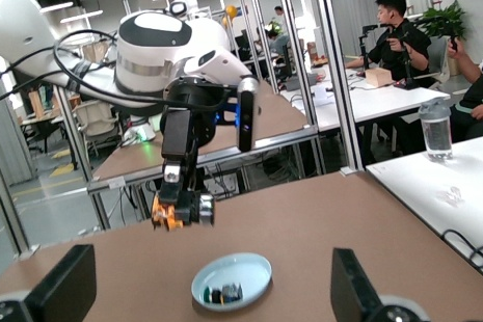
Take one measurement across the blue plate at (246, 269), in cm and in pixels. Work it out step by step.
Real span ≈ 18.4 cm
Opposite edges: (192, 295), (271, 269)
Span in the image = sqrt((271 - 192)^2 + (295 - 269)^2) = 83 px
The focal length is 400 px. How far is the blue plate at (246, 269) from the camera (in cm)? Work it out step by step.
Depth = focal length * real span / span in the image = 400 * 18.4 / 83 = 88.7 cm
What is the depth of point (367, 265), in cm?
87.0
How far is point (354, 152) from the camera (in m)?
1.377
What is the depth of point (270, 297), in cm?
83.6
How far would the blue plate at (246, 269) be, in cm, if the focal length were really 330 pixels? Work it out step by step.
Depth = focal length * real span / span in the image = 330 * 18.4 / 83 = 73.2 cm
